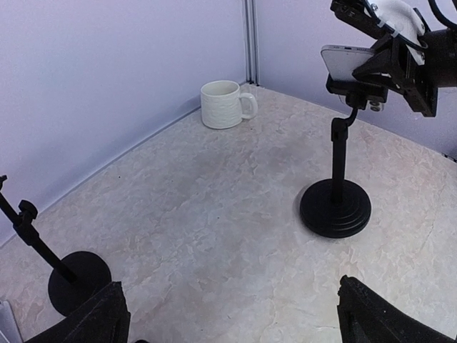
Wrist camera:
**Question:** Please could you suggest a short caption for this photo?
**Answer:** Robot gripper at a phone stand, with a white mug nearby

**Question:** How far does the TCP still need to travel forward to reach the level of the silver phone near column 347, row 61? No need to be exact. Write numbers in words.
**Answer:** two hundred eleven millimetres

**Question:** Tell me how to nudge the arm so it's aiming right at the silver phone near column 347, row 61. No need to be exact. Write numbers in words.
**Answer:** one hundred thirty-three millimetres right / ninety-one millimetres up

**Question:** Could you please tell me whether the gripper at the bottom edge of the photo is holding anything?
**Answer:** No, nothing can be seen held between the dark fingers at the bottom edge.

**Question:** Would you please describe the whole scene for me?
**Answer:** A pale, marbled tabletop stands against light, lavender-tinted walls, with a white textured mug near the back. On the right, a black robotic gripper reaches in to a silvery phone at the top of a black stand with a round base. Another black stand is partly visible on the left, and dark gripper fingers show along the bottom edge.

